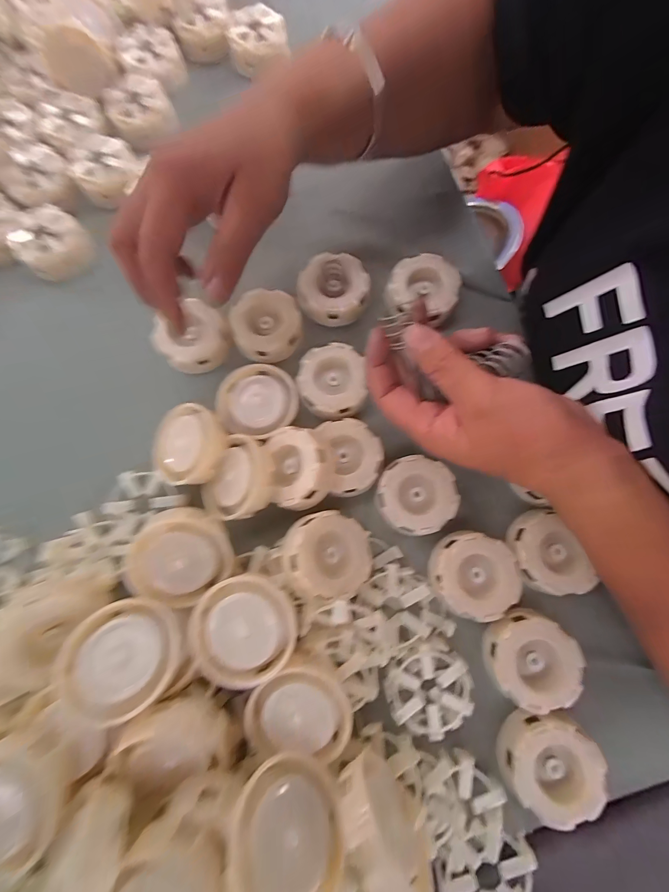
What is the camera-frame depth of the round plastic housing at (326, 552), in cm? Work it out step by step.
Opposite edges: (323, 511), (323, 604)
Real size parallel to the image plane ≈ 6.7 cm
Size in pixels = 604 - 511 = 93 px
Focal length ≈ 340 px
Depth = focal length · real size / size in pixels = 340 · 6.7 / 93 = 24.5 cm
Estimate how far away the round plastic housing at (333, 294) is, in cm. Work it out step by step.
Opposite edges: (331, 253), (331, 327)
Real size parallel to the image plane ≈ 6.8 cm
Size in pixels = 327 - 253 = 74 px
Depth = focal length · real size / size in pixels = 340 · 6.8 / 74 = 31.2 cm
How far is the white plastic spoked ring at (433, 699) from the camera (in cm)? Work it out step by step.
Opposite edges: (429, 644), (429, 741)
Real size parallel to the image plane ≈ 7.0 cm
Size in pixels = 741 - 644 = 97 px
Depth = focal length · real size / size in pixels = 340 · 7.0 / 97 = 24.5 cm
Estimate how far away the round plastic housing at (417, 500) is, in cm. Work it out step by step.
Opposite edges: (375, 496), (460, 496)
Real size parallel to the image plane ≈ 6.8 cm
Size in pixels = 460 - 375 = 85 px
Depth = focal length · real size / size in pixels = 340 · 6.8 / 85 = 27.2 cm
